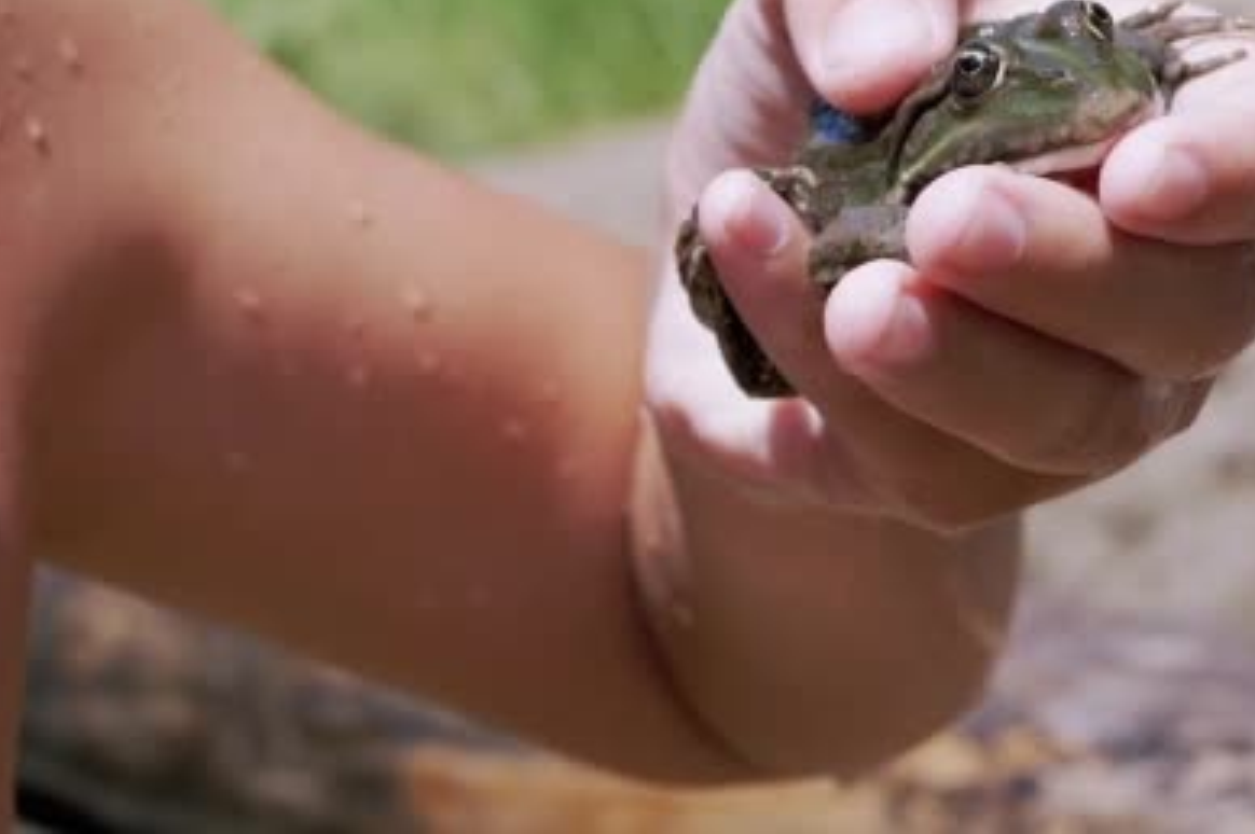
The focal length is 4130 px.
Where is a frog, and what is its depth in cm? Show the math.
Location: (952, 127)
Edges: (687, 295), (1243, 17)
Apparent size = √((1243 − 687)² + (295 − 17)²) = 622 px
Actual size ≈ 7.2 cm
Depth = focal length × actual size ÷ apparent size = 4130 × 7.2 ÷ 622 = 47.8 cm
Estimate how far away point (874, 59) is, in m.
0.479
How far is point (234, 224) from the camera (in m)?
0.594
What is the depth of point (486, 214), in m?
0.625
